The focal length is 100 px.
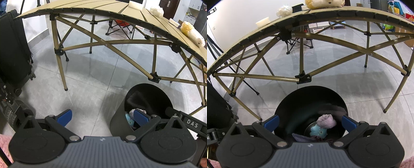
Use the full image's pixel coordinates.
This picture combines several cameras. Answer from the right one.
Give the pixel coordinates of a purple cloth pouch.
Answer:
(300, 137)

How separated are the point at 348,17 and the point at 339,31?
5.314ft

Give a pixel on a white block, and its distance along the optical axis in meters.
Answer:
[263,21], 0.270 meters

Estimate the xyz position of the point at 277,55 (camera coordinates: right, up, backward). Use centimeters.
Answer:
(-45.8, 51.3, -118.7)

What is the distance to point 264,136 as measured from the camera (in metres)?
0.063

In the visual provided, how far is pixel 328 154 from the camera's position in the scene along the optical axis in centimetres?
4.6

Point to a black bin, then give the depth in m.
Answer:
(305, 103), 0.374 m

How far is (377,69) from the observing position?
0.660 meters

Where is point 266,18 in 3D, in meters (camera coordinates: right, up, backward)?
(-0.182, 0.310, -0.272)

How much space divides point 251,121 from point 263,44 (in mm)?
1848

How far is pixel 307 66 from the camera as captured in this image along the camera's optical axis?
85.5 cm

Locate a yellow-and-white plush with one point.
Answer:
(323, 4)

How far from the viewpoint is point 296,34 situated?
0.176 metres

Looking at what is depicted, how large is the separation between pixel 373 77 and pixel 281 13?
0.716 meters

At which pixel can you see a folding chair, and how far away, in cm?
[297,41], 101.2 cm

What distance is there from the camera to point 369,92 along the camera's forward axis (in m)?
0.551

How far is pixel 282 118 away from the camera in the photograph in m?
0.310

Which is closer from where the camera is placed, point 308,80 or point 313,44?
point 308,80

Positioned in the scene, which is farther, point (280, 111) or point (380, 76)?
point (380, 76)

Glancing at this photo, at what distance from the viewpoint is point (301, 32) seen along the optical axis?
176 mm

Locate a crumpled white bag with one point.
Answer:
(284,12)

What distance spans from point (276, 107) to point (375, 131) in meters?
0.664
